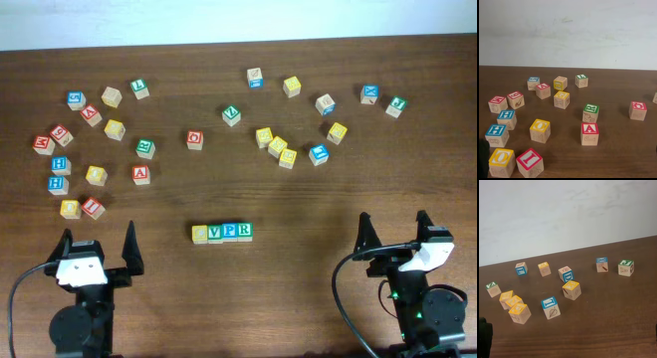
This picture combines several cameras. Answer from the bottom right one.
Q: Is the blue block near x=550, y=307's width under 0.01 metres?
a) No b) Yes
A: a
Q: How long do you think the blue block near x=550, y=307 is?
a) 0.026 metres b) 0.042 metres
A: b
